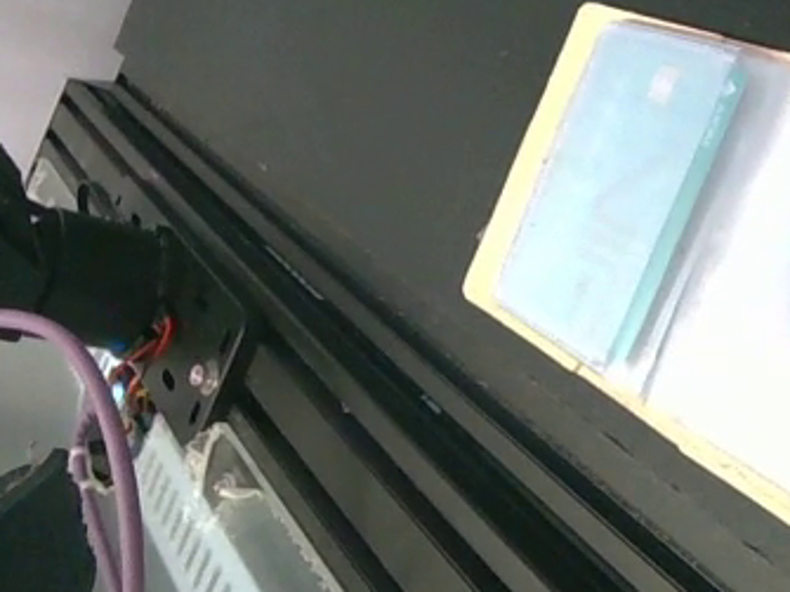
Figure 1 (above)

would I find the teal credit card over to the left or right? Right.
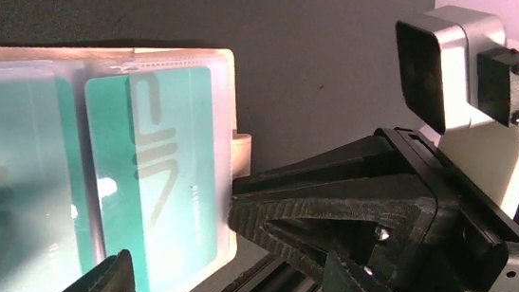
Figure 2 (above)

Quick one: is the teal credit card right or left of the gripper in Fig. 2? Left.
